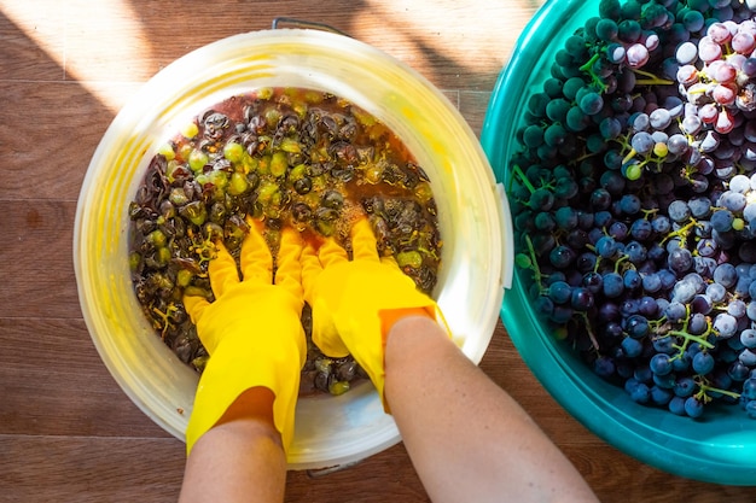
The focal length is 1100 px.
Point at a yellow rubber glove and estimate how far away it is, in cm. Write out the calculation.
Pixel: (251, 333)
Opposite edges: (189, 451), (261, 224)
Apparent size = sqrt((261 - 189)**2 + (451 - 224)**2) = 238 px
Real size ~ 21.8 cm
Depth = focal length * real size / apparent size = 1100 * 21.8 / 238 = 100.8 cm
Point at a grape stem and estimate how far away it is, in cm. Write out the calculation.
Pixel: (534, 262)
Opposite edges: (527, 234), (541, 287)
Apparent size = sqrt((541 - 527)**2 + (287 - 234)**2) = 55 px
Real size ~ 5.2 cm
Depth = focal length * real size / apparent size = 1100 * 5.2 / 55 = 104.0 cm
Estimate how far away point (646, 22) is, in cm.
100.5
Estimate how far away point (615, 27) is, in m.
1.00
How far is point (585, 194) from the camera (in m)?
1.06
